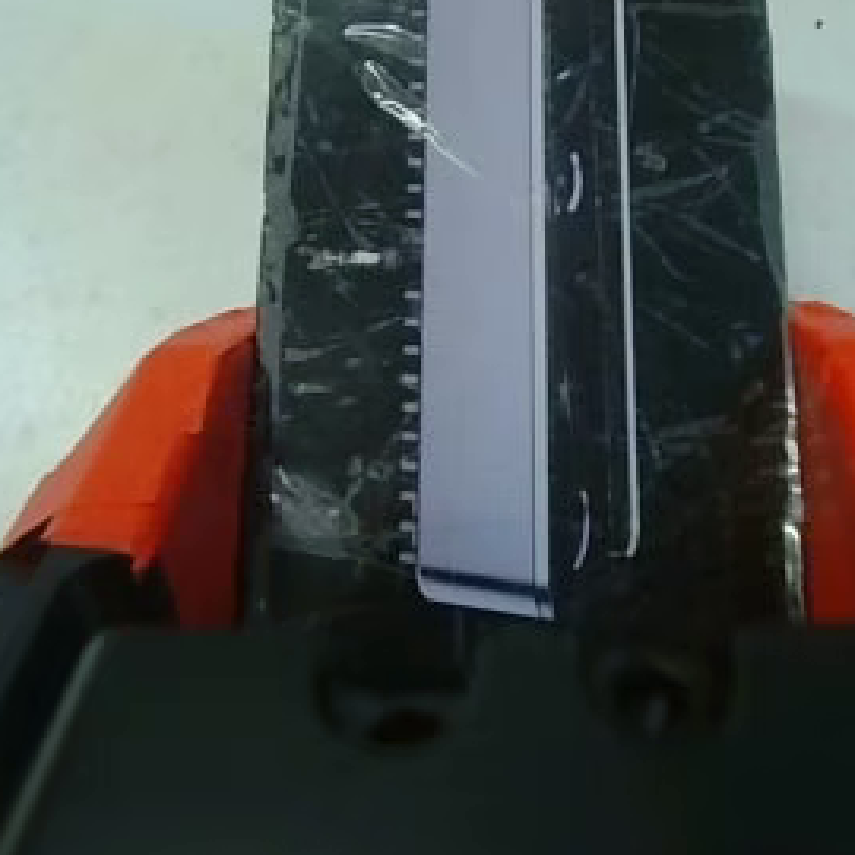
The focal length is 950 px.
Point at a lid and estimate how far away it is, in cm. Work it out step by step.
Location: (514, 194)
Edge pixels: (268, 177), (774, 195)
Size in pixels = sqrt((774 - 268)^2 + (195 - 177)^2) = 506 px
Actual size ≈ 6.0 cm
Distance from the camera = focal length * actual size / size in pixels = 950 * 6.0 / 506 = 11.3 cm
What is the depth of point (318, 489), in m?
0.104
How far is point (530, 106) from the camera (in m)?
0.115
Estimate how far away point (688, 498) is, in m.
0.104
